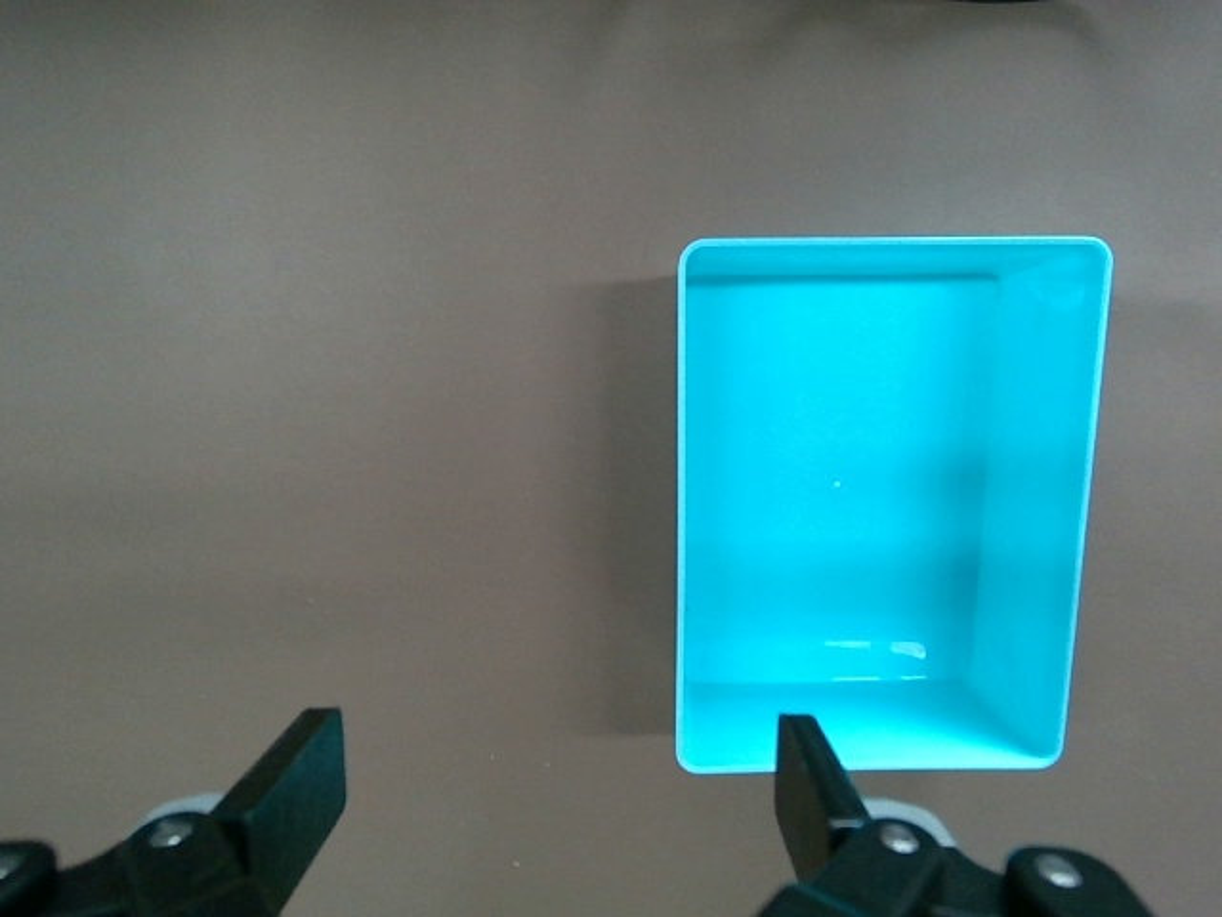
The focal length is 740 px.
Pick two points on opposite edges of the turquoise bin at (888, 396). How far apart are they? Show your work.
Actual size ≈ 25.1 cm
Edge pixels: (679, 504), (1088, 506)
Size in the image = √((1088 − 679)² + (506 − 504)²) = 409 px
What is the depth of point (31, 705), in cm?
55.6
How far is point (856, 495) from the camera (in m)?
0.53
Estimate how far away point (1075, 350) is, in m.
0.43
